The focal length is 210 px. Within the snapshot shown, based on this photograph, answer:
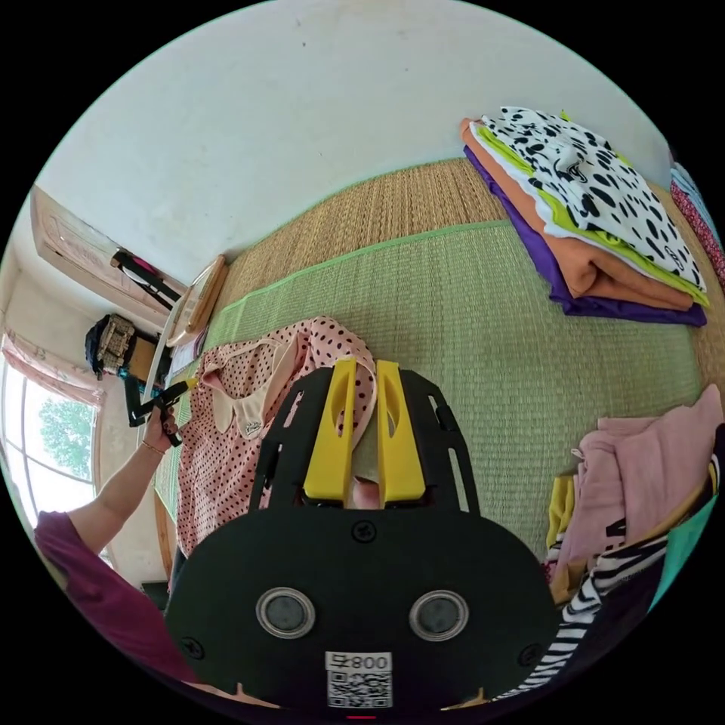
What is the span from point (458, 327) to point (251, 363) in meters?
0.369

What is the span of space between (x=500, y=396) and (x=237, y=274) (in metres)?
0.791

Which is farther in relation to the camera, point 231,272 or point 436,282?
point 231,272

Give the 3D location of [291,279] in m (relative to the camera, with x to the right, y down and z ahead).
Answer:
(-0.157, -0.188, 0.410)

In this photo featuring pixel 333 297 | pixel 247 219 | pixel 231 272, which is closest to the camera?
pixel 333 297

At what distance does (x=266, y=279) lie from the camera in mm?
475

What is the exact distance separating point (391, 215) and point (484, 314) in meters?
0.264

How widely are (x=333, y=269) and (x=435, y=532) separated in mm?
386

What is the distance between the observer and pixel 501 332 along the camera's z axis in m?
0.196

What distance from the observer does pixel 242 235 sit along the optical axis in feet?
1.930

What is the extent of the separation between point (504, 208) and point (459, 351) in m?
0.246

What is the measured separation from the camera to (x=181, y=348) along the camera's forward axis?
2.270 ft

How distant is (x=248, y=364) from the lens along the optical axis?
0.385 m

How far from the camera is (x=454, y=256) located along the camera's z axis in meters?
0.249

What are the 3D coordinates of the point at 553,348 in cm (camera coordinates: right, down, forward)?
(19.1, -2.0, 16.3)

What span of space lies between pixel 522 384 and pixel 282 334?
35.2 centimetres

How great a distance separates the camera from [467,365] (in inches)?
8.12

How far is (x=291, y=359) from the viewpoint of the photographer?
0.987ft

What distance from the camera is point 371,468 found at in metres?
0.222

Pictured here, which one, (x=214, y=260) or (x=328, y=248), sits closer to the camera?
(x=328, y=248)

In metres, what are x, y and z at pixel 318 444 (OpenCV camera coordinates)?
(-0.017, 0.027, 0.072)

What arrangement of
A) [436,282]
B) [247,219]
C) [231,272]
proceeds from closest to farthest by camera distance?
[436,282] < [247,219] < [231,272]

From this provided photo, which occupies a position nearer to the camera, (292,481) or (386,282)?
(292,481)
